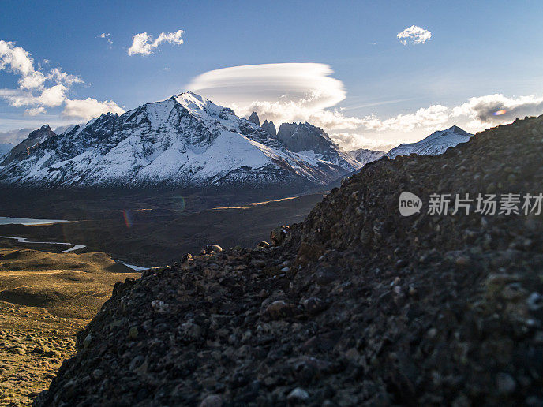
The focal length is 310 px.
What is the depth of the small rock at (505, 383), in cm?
275.3
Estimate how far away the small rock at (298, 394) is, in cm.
359.0
